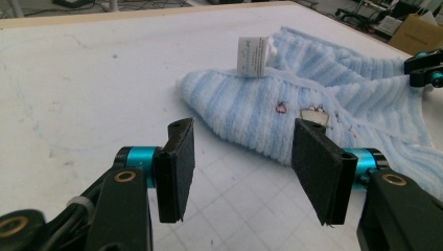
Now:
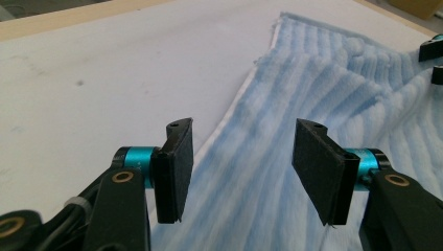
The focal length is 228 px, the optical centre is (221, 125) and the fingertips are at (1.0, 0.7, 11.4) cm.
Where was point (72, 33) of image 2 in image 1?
[110, 25]
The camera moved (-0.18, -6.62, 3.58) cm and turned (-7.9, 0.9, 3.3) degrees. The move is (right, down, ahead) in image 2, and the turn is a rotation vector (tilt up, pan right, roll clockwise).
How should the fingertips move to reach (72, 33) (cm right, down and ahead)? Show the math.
Match in image 1: (110, 25)
Lens distortion: small
Without the rotation = (110, 25) rotated by (7.9, -0.9, -3.3) degrees = (90, -9)
Parallax in y = -9 − 33 = -42 px
Pixels from centre = -9 − 125 = -134 px
Depth = (focal length × move down − pixels from centre × move ahead) ÷ parallax = (228 × (-6.62) − (-134) × 3.58) ÷ (-42) = (-1509.36 − (-479.72)) ÷ (-42) = -1029.64 ÷ (-42) = 24.5 cm
Right of the camera ≈ -16.2 cm
Down from the camera ≈ -10.0 cm
From the fingertips = (right, down, depth) − fingertips = (-16.2, -10.0, 24.5) − (1.0, 0.7, 11.4) = (-17.2, -10.7, 13.1) cm
Between the fingers? no
